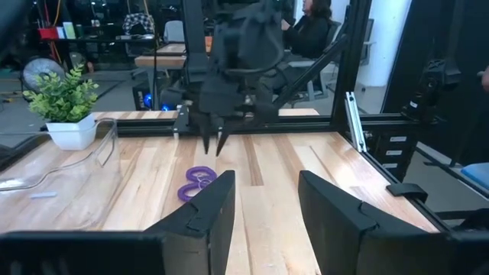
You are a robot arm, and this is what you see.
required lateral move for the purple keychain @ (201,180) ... left
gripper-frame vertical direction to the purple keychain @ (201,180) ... down
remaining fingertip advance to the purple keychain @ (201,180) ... 300 mm
